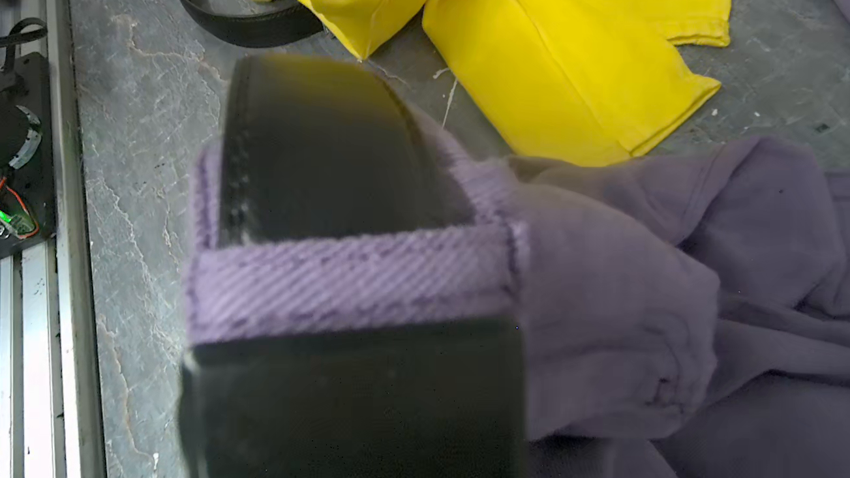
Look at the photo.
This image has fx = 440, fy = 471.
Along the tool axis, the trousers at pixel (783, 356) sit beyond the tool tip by 11.0 cm.
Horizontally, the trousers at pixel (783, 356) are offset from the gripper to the right.
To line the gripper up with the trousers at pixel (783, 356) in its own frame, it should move 21.3 cm to the right and 7.9 cm down.
